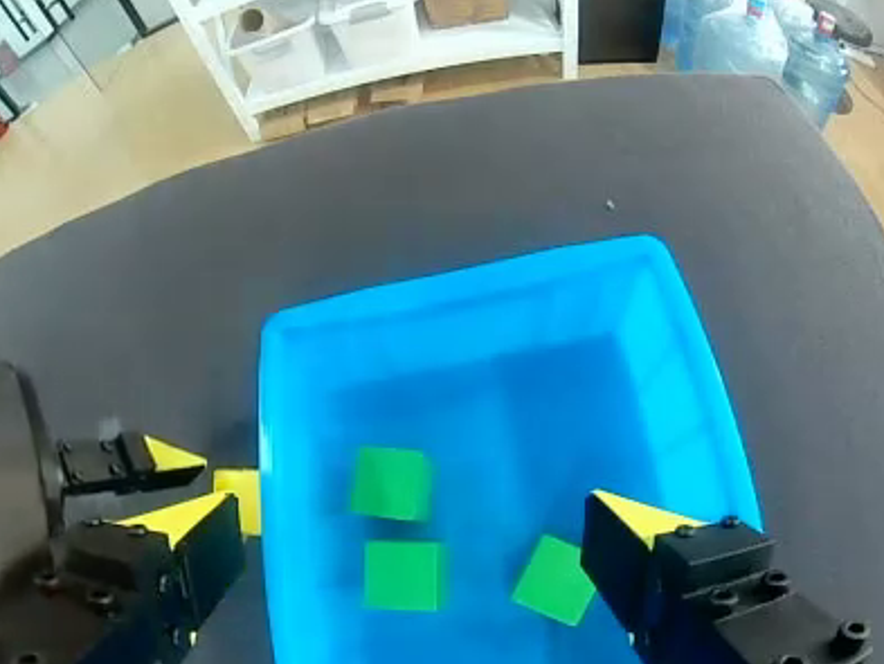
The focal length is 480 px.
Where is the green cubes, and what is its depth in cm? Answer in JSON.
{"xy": [397, 480], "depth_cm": 19.0}
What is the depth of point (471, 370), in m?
0.234
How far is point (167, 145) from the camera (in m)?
1.675
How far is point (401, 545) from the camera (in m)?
0.175
